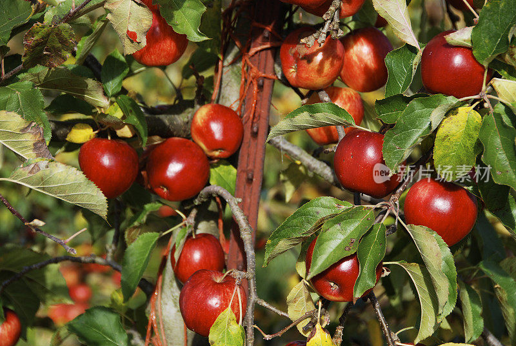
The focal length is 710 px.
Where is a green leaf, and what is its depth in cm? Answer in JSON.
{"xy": [432, 262], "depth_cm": 65.7}
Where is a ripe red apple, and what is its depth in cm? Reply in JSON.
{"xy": [338, 277], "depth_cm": 68.5}
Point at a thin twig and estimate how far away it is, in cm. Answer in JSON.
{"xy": [271, 307], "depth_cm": 70.0}
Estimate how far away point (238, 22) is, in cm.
91.1
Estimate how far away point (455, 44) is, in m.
0.666
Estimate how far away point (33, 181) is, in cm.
70.5
